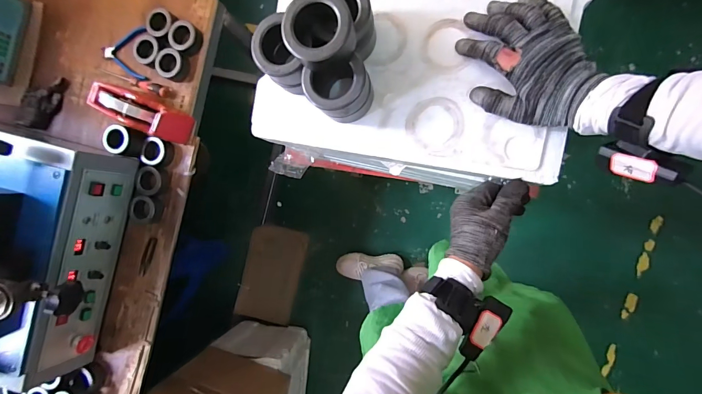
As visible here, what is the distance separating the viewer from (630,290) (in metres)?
1.21

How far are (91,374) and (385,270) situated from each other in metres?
0.86

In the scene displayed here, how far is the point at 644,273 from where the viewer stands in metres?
1.21

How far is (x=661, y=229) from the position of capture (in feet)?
3.93

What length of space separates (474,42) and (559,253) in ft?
3.99

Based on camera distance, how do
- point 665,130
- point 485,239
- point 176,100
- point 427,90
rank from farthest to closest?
point 176,100, point 427,90, point 485,239, point 665,130

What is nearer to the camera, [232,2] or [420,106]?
[420,106]

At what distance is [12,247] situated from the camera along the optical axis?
0.63 metres

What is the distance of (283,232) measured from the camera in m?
1.36

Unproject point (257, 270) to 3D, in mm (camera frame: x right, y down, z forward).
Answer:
(-367, 288, 1356)

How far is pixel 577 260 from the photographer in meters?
1.29

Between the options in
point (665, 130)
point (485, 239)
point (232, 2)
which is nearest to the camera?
point (665, 130)

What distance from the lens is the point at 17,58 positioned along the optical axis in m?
0.90

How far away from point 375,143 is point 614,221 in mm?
1217

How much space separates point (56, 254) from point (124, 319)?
240 mm

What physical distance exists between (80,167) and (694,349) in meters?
1.89

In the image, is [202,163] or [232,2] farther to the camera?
[232,2]

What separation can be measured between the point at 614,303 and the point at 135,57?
167.9 cm

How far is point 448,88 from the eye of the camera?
1.328ft

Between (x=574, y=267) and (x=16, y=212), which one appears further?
(x=574, y=267)

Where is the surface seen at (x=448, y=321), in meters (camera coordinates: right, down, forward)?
(0.096, 0.122, 0.338)

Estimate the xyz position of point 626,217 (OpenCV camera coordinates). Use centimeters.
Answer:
(96.9, 7.1, 121.2)

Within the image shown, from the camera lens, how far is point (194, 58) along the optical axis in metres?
0.81
